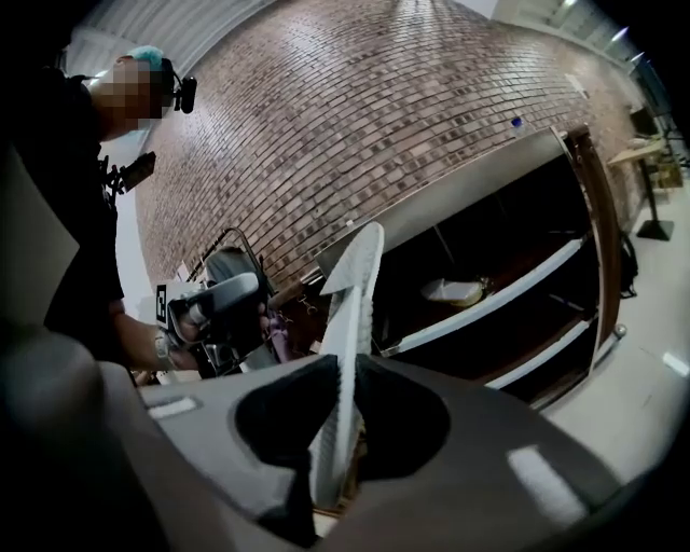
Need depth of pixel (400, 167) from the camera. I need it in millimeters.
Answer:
Roughly 706 mm from the viewpoint.
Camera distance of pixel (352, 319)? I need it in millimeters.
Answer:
That's 118 mm.
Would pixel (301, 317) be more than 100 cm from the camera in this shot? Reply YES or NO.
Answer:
NO
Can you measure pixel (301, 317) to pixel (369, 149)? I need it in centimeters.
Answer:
The distance is about 86.0 cm.
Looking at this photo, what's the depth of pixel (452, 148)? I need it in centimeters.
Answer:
Maybe 62.4 cm.
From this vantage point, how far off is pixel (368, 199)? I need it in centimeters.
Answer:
Estimated at 77.2 cm.
